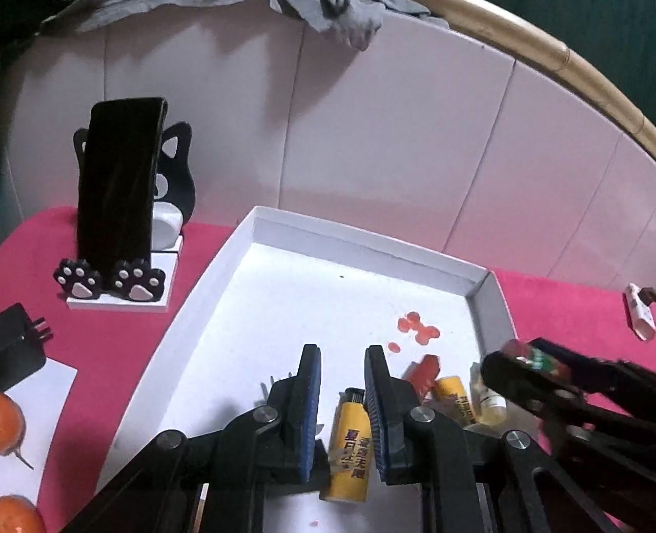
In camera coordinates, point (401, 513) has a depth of 5.7 inches.
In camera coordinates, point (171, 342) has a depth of 6.9 inches.
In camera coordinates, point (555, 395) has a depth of 3.6 inches.
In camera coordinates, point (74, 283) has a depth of 7.5 inches.
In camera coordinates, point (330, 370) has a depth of 8.7 inches.
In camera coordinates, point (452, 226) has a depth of 13.1 inches.
